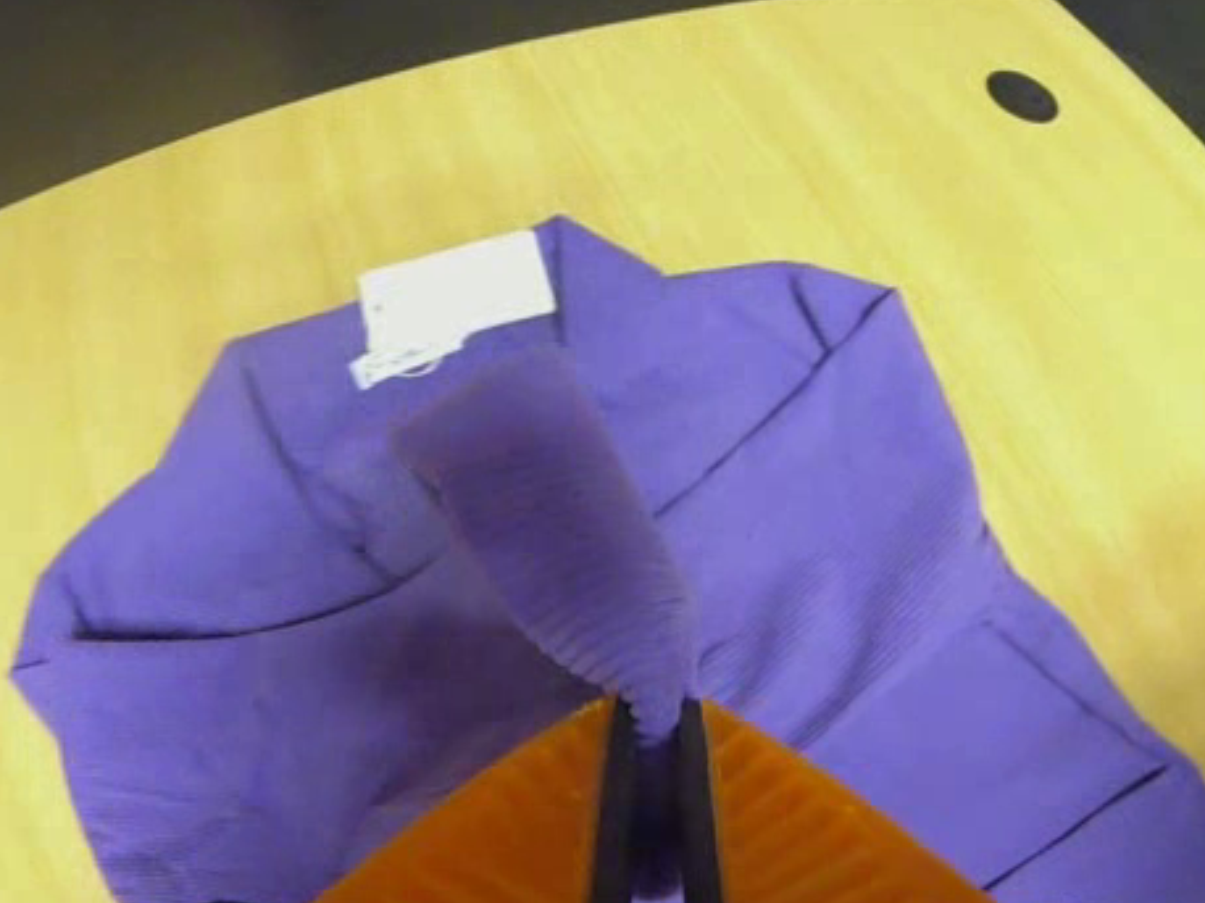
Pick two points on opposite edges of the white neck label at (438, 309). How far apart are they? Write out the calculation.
True size ≈ 9.2 cm
Endpoints: (365, 330), (548, 279)
Apparent size = sqrt((548 - 365)^2 + (330 - 279)^2) = 190 px
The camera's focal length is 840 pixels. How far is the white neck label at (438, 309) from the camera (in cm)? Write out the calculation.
Distance from the camera = focal length * true size / apparent size = 840 * 9.2 / 190 = 40.7 cm
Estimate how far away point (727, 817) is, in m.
0.101
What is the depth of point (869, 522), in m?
0.344
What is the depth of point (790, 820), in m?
0.100
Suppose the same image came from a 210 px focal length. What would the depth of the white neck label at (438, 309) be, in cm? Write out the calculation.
Distance from the camera = focal length * true size / apparent size = 210 * 9.2 / 190 = 10.2 cm
